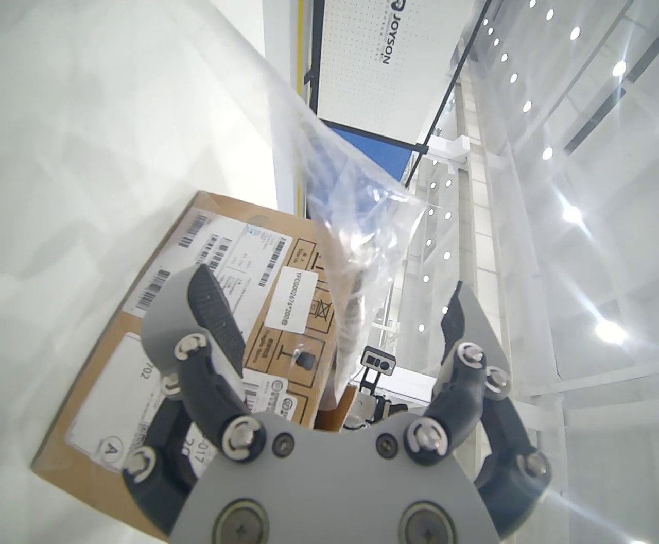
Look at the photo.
Operator: Please tell me the depth of the spot at pixel <381, 159> as seen from the camera.
Robot: 2.40 m.
Operator: Who is nearer to the camera, the spot at pixel <434, 9> or the spot at pixel <348, 111>?
Robot: Pretty sure it's the spot at pixel <434, 9>.
Operator: How much distance separates the camera from the spot at pixel <77, 143>?
Robot: Looks like 0.12 m.
Operator: Guess how far the spot at pixel <255, 189> is from the lens.
Robot: Roughly 0.33 m from the viewpoint.
